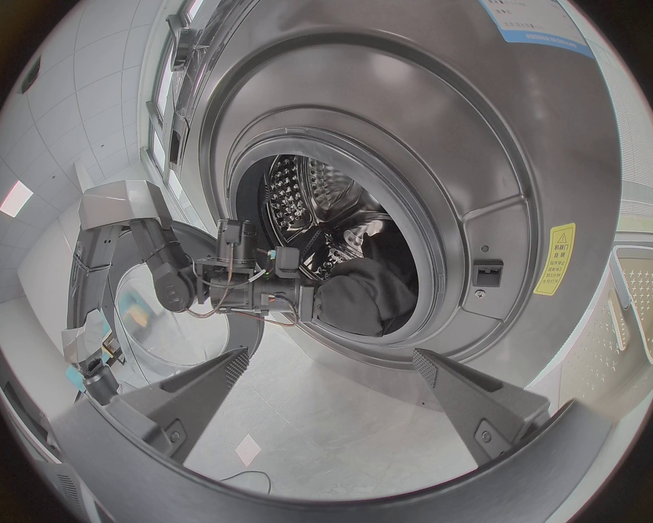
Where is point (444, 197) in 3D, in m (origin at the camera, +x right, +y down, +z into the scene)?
(0.071, -0.039, 0.093)

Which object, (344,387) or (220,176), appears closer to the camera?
(220,176)

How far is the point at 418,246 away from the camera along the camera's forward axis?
0.121 metres

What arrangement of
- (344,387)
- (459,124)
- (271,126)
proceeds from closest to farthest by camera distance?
1. (459,124)
2. (271,126)
3. (344,387)

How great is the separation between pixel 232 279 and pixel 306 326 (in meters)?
0.244

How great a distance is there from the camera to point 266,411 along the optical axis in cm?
49.6

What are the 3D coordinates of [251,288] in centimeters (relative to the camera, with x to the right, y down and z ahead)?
(-9.1, 3.2, 20.1)

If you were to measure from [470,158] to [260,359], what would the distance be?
0.925 meters

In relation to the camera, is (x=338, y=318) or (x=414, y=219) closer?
(x=414, y=219)

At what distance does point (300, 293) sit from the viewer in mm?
211

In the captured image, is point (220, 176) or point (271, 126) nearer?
point (271, 126)

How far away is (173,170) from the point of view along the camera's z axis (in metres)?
0.304

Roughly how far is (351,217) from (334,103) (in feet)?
1.315

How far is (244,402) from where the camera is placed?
0.549 meters

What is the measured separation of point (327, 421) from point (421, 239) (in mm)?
576

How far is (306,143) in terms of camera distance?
117 millimetres

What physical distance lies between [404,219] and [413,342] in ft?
0.545

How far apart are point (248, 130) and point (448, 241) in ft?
0.663

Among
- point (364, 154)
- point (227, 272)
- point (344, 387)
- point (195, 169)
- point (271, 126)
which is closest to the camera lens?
point (364, 154)

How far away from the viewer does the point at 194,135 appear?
0.177 meters

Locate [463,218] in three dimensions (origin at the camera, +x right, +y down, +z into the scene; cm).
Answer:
(8.5, -2.7, 9.3)

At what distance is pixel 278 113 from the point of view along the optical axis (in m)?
0.115

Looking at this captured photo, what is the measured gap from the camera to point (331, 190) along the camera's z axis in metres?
0.480
